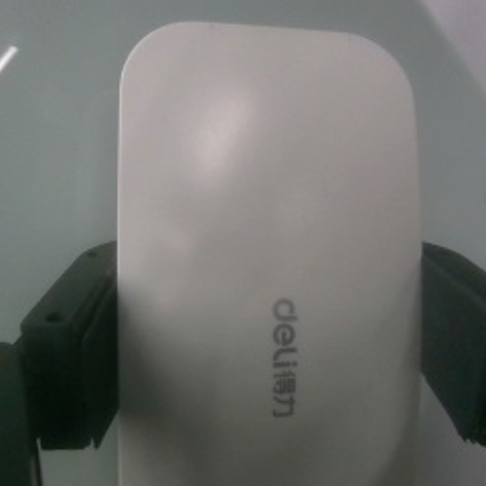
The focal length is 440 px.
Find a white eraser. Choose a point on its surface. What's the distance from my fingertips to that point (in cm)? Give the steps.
Where the fingertips would meet: at (260, 272), depth ≈ 11.4 cm
White eraser: at (268, 189), depth ≈ 8.1 cm
Forward = object depth - fingertip depth = 8.1 - 11.4 = -3.3 cm
Right of the fingertips ≈ -0.1 cm
Down from the fingertips ≈ -1.7 cm
Total distance = √(forward² + right² + down²) = √((-3.3)² + (-0.1)² + (-1.7)²) = 3.7 cm
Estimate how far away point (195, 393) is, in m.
0.077
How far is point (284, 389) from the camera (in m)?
0.078
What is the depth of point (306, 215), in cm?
8.2
